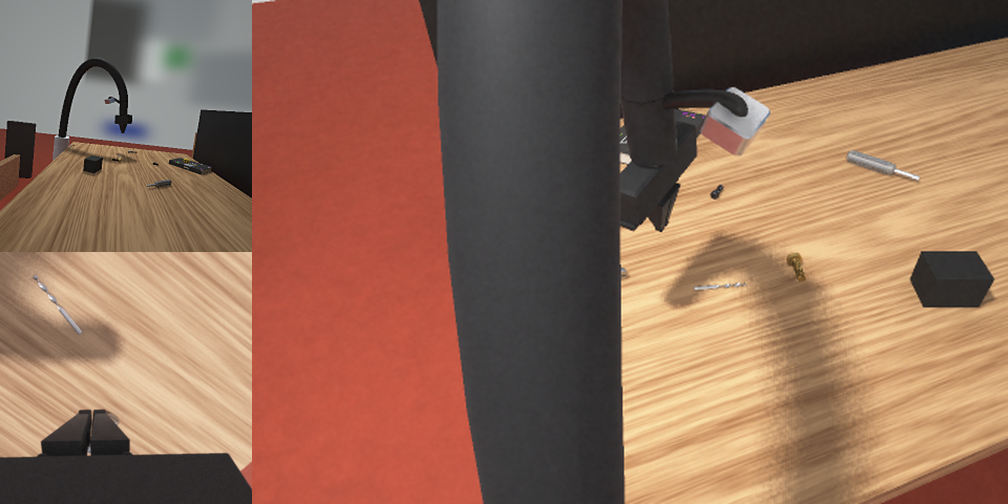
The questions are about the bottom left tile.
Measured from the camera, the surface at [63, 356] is 282 millimetres away.
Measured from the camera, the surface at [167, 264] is 246 millimetres away.
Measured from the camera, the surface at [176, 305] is 256 millimetres away.
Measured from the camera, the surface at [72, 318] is 266 millimetres away.
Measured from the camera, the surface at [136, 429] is 303 millimetres away.
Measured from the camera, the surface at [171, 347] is 270 millimetres away.
